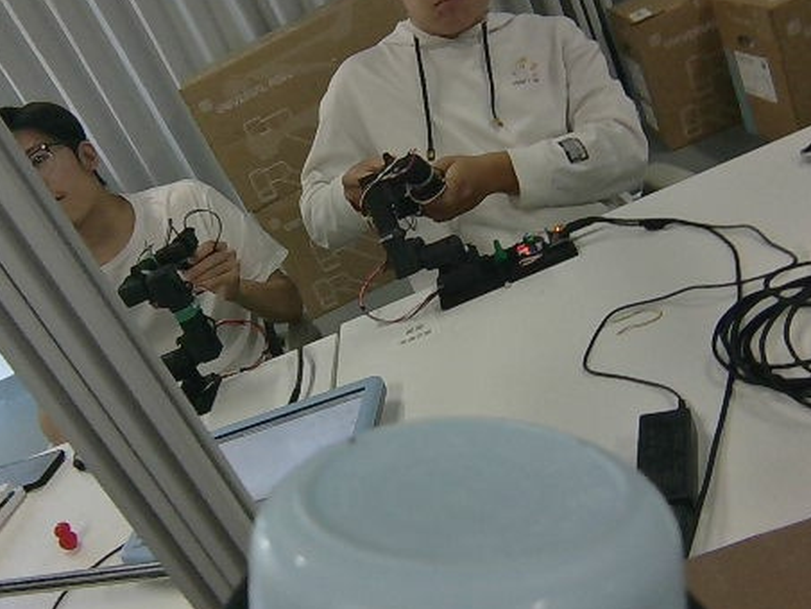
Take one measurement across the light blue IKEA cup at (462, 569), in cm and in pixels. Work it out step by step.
Real size ≈ 6.0 cm
Endpoints: (249, 569), (681, 569)
Apparent size = 681 − 249 = 432 px
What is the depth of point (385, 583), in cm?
10.3
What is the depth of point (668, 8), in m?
2.81
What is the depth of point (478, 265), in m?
1.14
